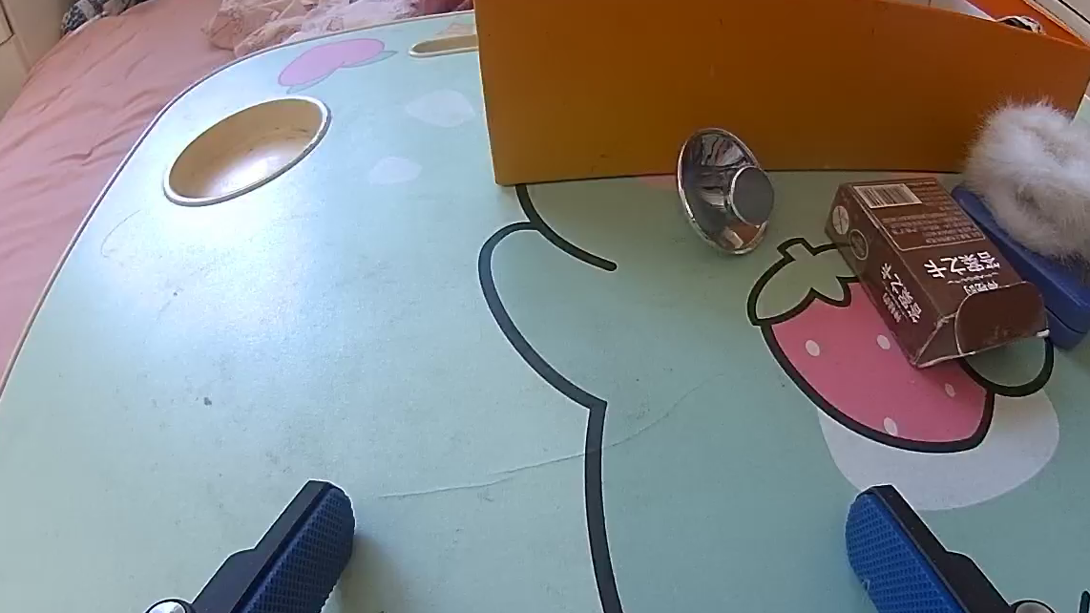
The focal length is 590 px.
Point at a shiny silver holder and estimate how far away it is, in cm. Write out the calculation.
Location: (725, 189)
Edge pixels: (687, 141), (759, 242)
Span in pixels = sqrt((759 - 687)^2 + (242 - 141)^2) = 124 px
Real span: about 3.3 cm
Depth = focal length * real span / span in pixels = 590 * 3.3 / 124 = 15.7 cm
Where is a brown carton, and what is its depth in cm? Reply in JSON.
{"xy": [948, 297], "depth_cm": 12.7}
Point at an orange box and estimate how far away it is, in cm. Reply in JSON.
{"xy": [831, 47], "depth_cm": 15.2}
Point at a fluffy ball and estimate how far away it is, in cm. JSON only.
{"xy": [1055, 184], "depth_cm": 12.4}
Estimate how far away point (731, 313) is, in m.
0.150
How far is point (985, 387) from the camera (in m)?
0.134
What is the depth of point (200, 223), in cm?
17.7
